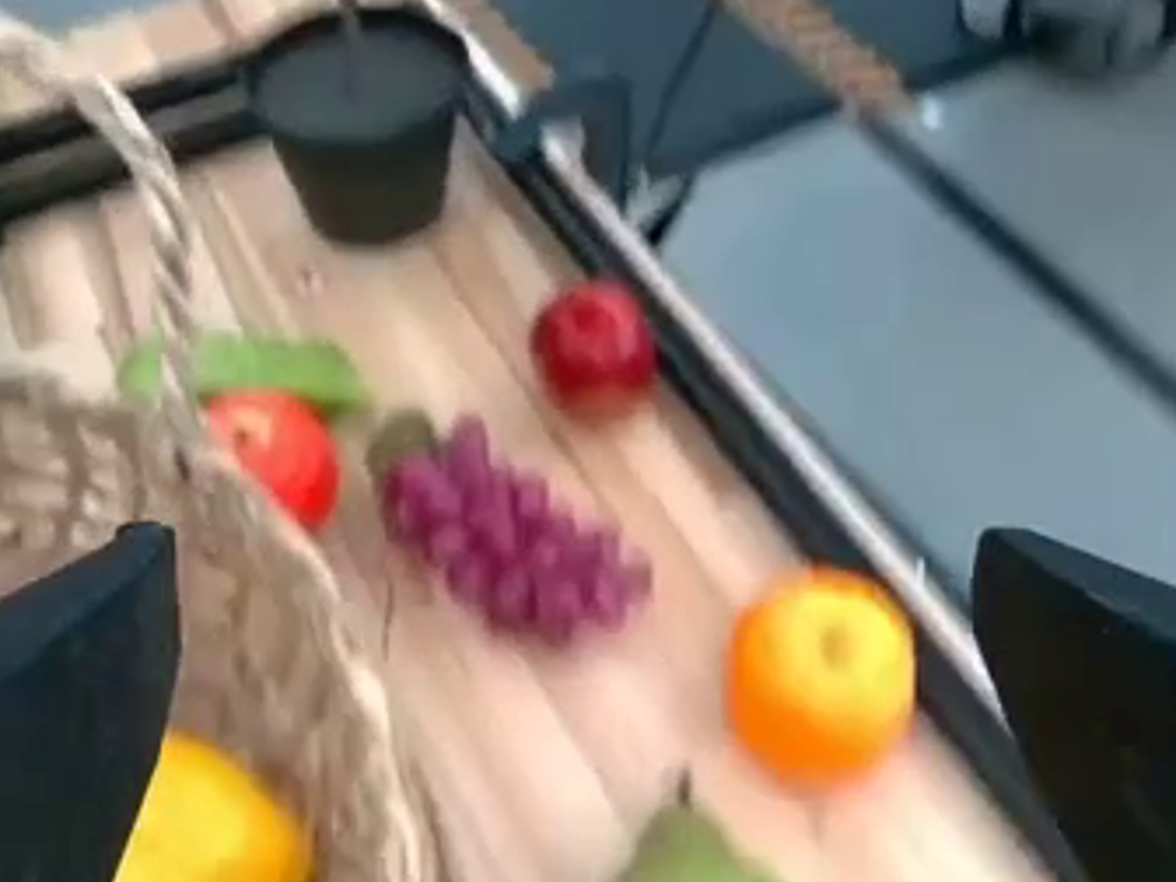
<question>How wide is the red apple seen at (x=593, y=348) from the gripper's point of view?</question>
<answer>5.7 cm.</answer>
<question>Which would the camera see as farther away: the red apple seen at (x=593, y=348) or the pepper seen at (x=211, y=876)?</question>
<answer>The red apple.</answer>
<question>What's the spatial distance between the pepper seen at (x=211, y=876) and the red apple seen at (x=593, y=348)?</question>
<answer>28.5 cm.</answer>
